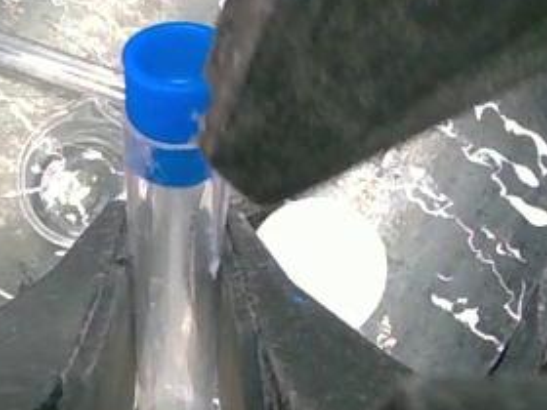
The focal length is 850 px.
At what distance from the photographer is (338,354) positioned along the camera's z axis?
0.086m

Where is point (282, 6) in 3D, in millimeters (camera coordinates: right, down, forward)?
(1, -15, 64)

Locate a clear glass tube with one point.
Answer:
(176,311)

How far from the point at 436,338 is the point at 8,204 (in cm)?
21.9

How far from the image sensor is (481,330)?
44.0cm

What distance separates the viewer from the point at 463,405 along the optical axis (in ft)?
0.115

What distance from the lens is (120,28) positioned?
0.407 m

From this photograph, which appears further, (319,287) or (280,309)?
(319,287)

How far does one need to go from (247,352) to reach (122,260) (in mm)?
32

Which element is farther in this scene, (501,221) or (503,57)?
(501,221)

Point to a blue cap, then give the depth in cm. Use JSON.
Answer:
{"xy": [167, 86], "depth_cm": 8.9}

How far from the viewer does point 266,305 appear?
9.9cm

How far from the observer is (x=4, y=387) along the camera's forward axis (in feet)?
0.237

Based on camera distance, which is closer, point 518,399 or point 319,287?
point 518,399

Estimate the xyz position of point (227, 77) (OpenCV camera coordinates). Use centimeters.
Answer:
(-0.4, -1.1, 7.3)

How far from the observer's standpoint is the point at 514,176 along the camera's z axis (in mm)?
450

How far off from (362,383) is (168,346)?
52 millimetres

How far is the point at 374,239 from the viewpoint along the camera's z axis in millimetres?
405
